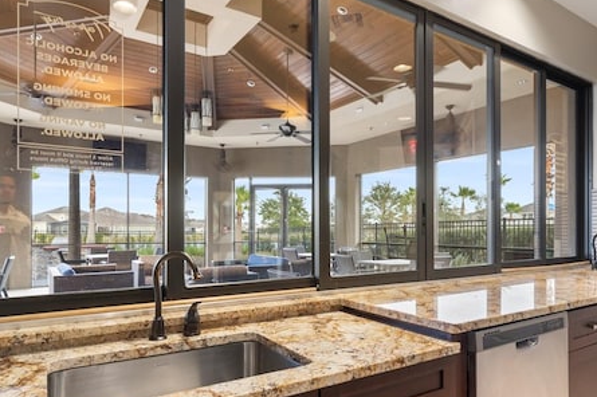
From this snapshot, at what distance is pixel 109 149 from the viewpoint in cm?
174

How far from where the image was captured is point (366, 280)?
218 cm

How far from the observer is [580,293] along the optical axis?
80.6 inches

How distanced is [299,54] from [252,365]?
1944 millimetres

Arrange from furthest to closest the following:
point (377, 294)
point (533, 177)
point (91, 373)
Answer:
point (533, 177) → point (377, 294) → point (91, 373)

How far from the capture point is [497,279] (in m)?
2.56

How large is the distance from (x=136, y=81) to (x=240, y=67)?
300 cm

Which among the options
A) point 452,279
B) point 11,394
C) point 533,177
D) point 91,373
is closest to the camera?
point 11,394

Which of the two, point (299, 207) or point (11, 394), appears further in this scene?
point (299, 207)

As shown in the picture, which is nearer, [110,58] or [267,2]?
[110,58]

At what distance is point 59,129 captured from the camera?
1.63 metres

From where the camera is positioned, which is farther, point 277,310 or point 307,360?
point 277,310

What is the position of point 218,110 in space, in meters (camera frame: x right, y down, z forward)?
(-0.98, -1.10, 5.56)

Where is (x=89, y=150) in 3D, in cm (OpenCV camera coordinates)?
(-77, -18, 170)

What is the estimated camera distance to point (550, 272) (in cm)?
296

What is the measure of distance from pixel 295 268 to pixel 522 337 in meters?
1.25

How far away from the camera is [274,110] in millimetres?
5610

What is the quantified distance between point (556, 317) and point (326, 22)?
1694mm

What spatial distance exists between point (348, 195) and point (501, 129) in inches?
49.6

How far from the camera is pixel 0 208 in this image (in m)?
1.68

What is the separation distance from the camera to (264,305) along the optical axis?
1765 mm

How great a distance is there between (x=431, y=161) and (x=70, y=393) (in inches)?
77.0

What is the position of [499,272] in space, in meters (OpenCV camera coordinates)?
(1.33, 0.49, 2.73)
